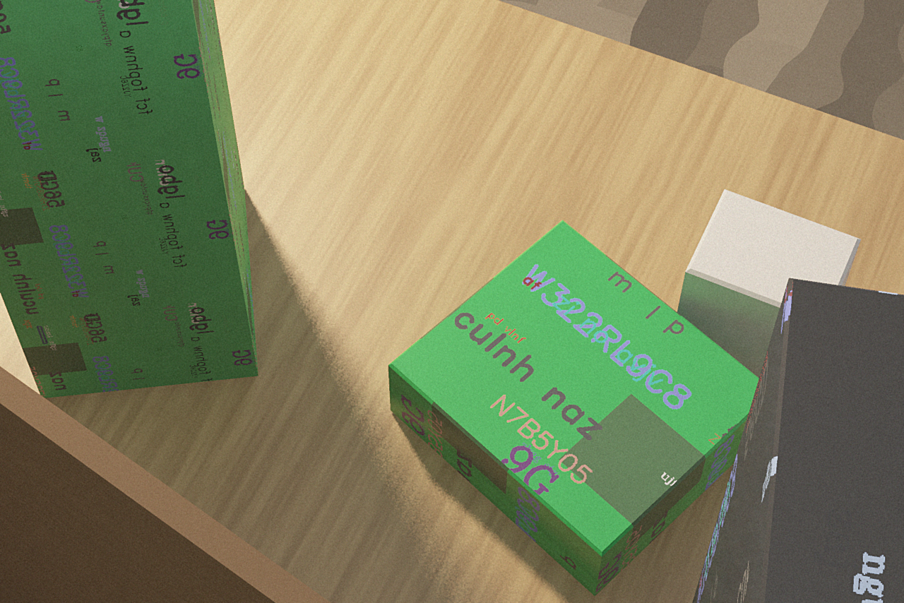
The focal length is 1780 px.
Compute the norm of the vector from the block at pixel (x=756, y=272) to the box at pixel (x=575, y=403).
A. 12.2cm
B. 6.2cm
B
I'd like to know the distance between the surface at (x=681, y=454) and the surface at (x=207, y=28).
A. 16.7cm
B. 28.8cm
A
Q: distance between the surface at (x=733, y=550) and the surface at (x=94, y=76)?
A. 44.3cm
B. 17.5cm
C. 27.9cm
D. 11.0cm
B
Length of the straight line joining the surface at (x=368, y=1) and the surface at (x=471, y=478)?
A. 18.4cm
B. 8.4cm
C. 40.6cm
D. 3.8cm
A
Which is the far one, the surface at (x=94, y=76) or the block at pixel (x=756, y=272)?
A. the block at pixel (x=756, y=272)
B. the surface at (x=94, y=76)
A
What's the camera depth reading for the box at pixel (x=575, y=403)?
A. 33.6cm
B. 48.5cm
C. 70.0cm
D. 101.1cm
B
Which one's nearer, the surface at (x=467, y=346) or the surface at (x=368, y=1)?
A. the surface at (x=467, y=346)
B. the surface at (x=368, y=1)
A
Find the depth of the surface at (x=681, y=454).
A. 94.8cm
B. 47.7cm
B
